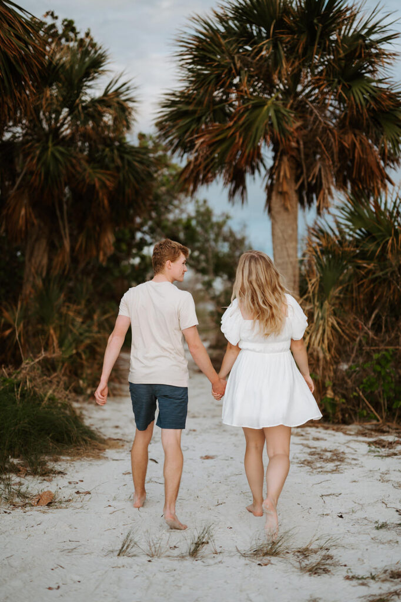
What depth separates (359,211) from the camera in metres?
6.86

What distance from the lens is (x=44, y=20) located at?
9.80 metres

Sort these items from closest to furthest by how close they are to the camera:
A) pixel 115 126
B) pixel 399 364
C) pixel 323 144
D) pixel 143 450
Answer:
pixel 143 450, pixel 399 364, pixel 323 144, pixel 115 126

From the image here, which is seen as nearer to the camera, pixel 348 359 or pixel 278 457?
pixel 278 457

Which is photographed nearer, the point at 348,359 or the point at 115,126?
the point at 348,359

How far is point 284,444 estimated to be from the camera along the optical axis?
11.0ft

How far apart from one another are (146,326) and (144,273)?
394 inches

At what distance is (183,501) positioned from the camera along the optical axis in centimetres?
397

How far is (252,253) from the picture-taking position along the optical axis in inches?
132

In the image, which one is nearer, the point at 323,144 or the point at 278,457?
the point at 278,457

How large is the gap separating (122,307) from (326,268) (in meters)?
3.93

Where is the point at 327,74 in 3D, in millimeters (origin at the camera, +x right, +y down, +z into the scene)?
(1752, -3126, 7664)

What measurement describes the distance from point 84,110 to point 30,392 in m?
5.14

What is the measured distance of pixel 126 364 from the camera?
10984mm

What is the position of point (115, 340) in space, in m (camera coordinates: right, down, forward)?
(-0.54, 0.25, 3.52)

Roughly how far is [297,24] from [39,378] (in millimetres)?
5669

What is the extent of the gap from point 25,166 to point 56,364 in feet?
10.3

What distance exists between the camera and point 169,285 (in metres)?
3.50

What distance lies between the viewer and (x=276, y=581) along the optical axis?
265cm

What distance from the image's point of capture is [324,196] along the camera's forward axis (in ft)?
25.8

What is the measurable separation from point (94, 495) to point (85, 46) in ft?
24.6

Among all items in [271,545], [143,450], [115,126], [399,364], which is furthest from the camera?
[115,126]

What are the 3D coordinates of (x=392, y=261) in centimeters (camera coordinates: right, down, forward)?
(222, -46, 641)
